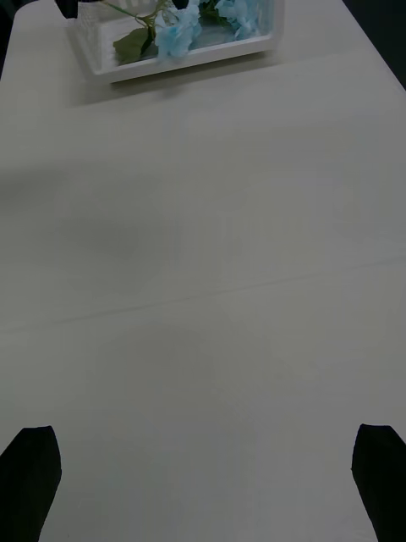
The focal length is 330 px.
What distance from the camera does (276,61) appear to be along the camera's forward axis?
610mm

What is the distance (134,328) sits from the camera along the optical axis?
0.40 meters

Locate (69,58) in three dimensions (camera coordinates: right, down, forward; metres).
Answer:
(-0.275, -0.455, 0.702)

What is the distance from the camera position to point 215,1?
2.059 feet

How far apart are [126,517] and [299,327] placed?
0.26 metres

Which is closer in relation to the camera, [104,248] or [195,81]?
[104,248]

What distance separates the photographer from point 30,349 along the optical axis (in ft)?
1.33

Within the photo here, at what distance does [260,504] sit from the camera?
12.06 inches

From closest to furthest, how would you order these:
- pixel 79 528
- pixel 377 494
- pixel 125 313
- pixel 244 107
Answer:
pixel 377 494
pixel 79 528
pixel 125 313
pixel 244 107

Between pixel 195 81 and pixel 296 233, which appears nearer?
pixel 296 233

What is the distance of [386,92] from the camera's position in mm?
536

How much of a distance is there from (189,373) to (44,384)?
0.17 meters

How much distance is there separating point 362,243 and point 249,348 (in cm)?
19.7

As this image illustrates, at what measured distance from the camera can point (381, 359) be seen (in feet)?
1.15

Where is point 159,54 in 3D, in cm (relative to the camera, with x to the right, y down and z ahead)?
(-6.9, -38.6, 58.4)

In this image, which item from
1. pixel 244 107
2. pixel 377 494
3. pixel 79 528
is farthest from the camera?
pixel 244 107

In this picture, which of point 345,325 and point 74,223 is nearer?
point 345,325

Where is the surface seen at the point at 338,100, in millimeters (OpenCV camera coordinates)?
(230, -282, 541)

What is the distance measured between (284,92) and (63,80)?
0.44 metres

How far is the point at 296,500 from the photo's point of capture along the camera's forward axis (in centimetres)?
30.4

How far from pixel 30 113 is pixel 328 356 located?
26.28 inches

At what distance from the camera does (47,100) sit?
64.2 centimetres

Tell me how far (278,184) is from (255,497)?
0.38 metres
